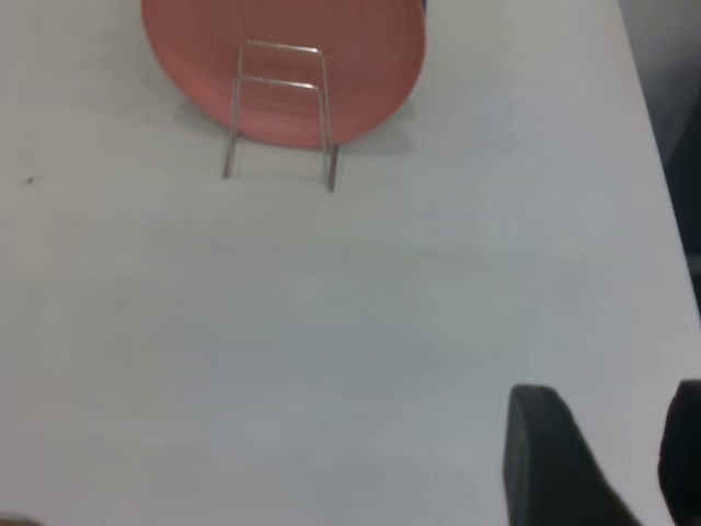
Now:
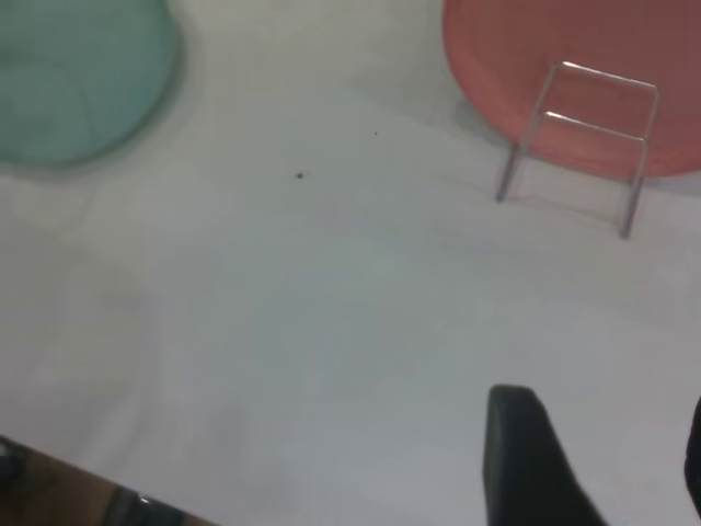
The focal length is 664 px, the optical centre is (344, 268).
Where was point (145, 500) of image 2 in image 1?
out of view
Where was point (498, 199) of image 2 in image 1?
[225, 176]
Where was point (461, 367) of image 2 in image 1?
[214, 315]
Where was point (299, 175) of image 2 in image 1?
[29, 180]
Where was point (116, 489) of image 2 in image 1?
out of view
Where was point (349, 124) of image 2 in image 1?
[75, 132]
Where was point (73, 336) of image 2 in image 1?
out of view
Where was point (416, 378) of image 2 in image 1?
[174, 333]
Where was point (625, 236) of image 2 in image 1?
[332, 189]
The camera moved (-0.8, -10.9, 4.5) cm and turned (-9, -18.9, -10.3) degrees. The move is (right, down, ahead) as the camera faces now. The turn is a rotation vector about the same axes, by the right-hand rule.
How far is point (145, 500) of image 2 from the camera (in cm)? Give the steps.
Match in image 1: out of view, so can't triangulate
Estimated depth ≈ 42.9 cm
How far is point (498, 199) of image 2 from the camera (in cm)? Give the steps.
Match in image 1: (225, 176)
Lens distortion: small
Corrected for the turn = (225, 176) rotated by (9, 18.9, 10.3) degrees = (474, 65)
Parallax in y = 65 − 199 = -134 px
Pixels from centre = 65 − 268 = -203 px
Depth = (focal length × move down − pixels from centre × move ahead) ÷ parallax = (664 × (-10.9) − (-203) × 4.5) ÷ (-134) = (-7237.6 − (-913.5)) ÷ (-134) = -6324.1 ÷ (-134) = 47.2 cm
